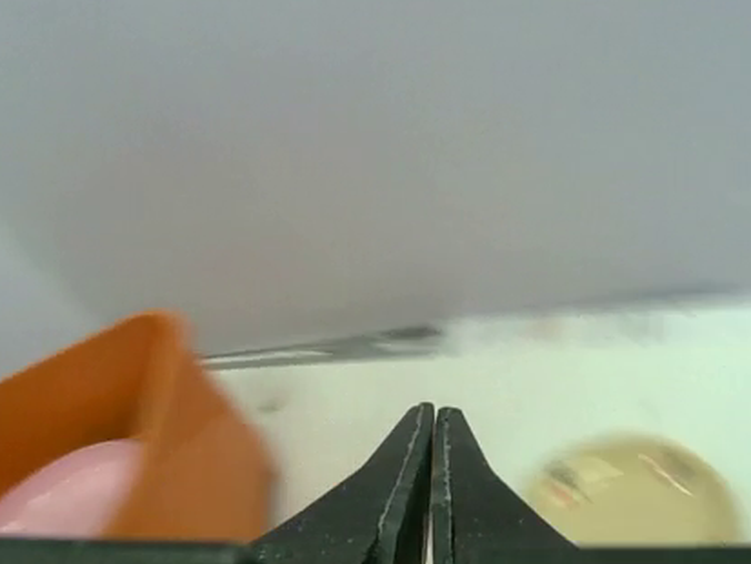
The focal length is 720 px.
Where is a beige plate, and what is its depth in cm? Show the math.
Location: (622, 490)
Opposite edges: (530, 491), (728, 491)
Size in the image = 728 - 530 = 198 px
Actual size ≈ 13.2 cm
Distance = focal length * actual size / size in the image = 720 * 13.2 / 198 = 48.0 cm
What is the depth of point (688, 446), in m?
0.481
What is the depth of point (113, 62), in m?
0.590
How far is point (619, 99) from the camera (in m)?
0.477
